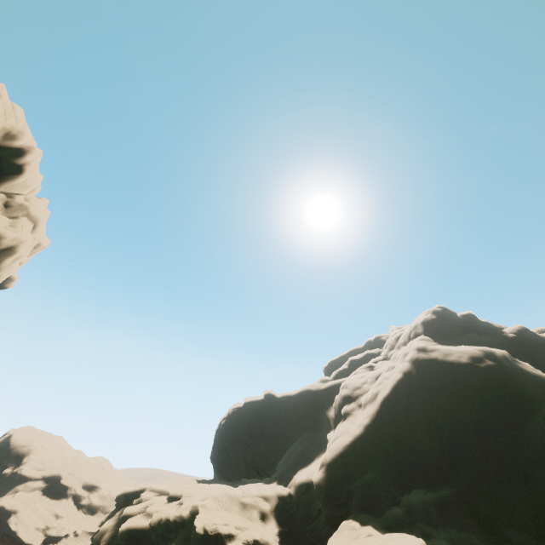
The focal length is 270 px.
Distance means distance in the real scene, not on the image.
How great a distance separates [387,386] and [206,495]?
2004 cm

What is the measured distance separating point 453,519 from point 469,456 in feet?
19.2

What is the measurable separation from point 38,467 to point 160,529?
7197 centimetres

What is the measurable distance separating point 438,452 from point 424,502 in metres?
4.75

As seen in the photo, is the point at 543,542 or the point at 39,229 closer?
the point at 543,542

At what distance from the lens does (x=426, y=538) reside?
17.1 meters

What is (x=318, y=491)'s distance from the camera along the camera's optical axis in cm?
2358

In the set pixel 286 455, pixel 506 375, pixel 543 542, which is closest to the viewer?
pixel 543 542

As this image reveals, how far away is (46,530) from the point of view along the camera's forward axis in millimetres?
55781

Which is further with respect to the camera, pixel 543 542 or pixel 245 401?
pixel 245 401

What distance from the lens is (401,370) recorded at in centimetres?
2977

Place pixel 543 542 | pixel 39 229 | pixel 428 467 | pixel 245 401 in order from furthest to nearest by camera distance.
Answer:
pixel 245 401, pixel 39 229, pixel 428 467, pixel 543 542

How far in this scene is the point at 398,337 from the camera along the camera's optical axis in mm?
45094

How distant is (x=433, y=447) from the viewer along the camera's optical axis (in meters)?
24.1

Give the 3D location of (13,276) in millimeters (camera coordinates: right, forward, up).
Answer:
(-35713, 37531, -528)

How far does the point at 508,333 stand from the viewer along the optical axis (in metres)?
40.9

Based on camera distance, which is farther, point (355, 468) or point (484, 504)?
point (355, 468)

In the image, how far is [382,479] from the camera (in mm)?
22719

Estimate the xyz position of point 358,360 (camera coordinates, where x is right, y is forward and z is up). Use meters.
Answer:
(15.17, 47.81, -15.46)

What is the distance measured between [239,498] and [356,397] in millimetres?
17086

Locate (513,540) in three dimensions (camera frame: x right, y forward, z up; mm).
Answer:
(15573, 17641, -17337)

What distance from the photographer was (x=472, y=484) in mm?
20969

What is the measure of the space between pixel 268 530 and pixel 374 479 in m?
9.70
